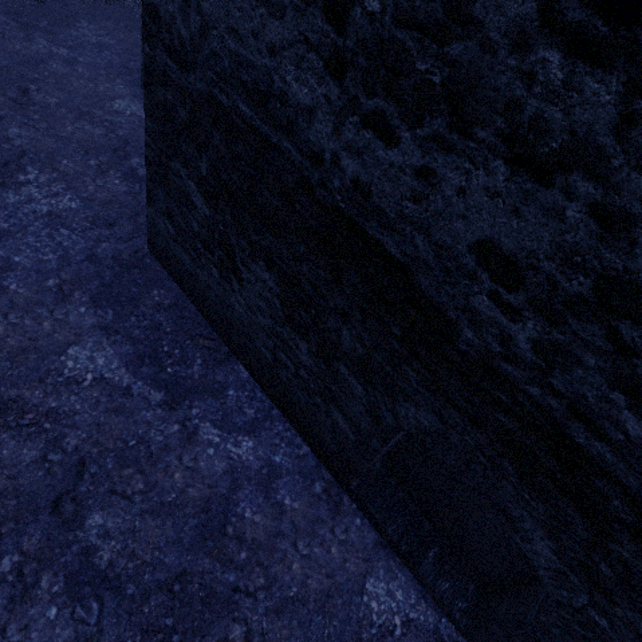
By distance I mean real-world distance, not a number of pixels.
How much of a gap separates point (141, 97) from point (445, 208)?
276 inches

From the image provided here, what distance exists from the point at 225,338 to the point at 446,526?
2.76 m

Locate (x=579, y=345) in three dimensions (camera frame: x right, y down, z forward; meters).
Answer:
(1.12, 0.10, 1.75)

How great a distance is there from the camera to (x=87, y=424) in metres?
3.78

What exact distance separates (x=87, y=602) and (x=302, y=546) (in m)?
1.50

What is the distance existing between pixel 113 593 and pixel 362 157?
3.30m

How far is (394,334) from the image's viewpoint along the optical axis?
2.60 metres

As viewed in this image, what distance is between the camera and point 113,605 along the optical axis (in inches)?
121

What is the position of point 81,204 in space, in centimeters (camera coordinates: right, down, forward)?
(-281, -139, 535)

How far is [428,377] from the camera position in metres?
2.53

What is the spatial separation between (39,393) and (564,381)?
13.1 feet

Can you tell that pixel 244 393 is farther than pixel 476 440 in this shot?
Yes

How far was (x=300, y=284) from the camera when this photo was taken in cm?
314

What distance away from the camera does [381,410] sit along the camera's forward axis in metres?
3.02

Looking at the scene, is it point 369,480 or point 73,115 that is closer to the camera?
point 369,480

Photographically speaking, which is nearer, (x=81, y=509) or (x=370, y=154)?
(x=370, y=154)

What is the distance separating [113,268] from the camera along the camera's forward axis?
4.87 meters

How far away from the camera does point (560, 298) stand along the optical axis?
5.68ft

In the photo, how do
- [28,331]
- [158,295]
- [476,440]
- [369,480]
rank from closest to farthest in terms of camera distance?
[476,440], [369,480], [28,331], [158,295]

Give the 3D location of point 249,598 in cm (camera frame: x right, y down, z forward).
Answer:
(-51, 206, 327)

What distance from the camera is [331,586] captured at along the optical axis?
11.3ft

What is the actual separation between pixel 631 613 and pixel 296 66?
339 centimetres

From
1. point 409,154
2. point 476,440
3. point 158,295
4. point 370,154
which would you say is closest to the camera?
point 409,154
